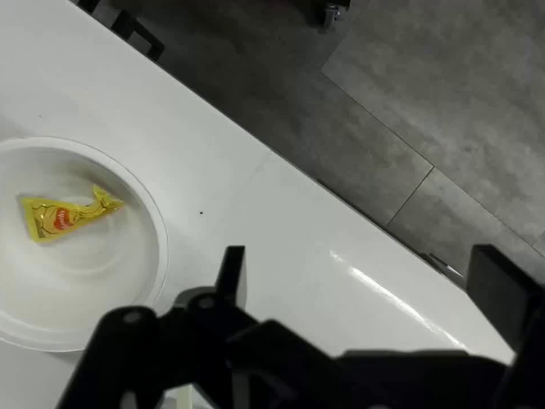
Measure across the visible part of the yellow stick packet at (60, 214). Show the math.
Actual size ≈ 7.5 cm
Edges: (25, 221), (123, 204)
Size in pixels = √((123 - 25)² + (221 - 204)²) = 99 px
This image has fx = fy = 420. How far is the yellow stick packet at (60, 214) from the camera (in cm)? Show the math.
Distance from the camera = focal length · actual size / size in pixels = 420 · 7.5 / 99 = 31.8 cm
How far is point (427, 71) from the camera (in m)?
1.19
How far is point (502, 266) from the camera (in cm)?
13.7
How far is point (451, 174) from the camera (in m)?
1.28
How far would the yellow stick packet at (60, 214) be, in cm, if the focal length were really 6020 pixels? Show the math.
Distance from the camera = focal length · actual size / size in pixels = 6020 · 7.5 / 99 = 456.1 cm
